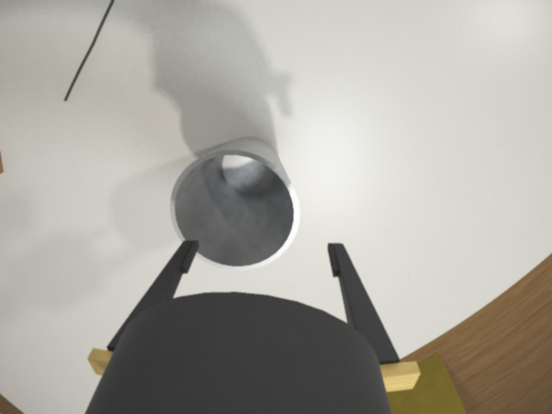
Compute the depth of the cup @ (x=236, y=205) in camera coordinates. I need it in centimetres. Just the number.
26.8
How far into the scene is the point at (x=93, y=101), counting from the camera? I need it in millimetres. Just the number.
263
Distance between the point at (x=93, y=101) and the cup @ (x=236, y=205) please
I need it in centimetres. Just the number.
17.0
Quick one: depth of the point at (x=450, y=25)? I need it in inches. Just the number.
9.1
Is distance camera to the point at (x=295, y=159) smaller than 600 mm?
Yes
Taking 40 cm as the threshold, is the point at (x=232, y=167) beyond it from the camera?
No
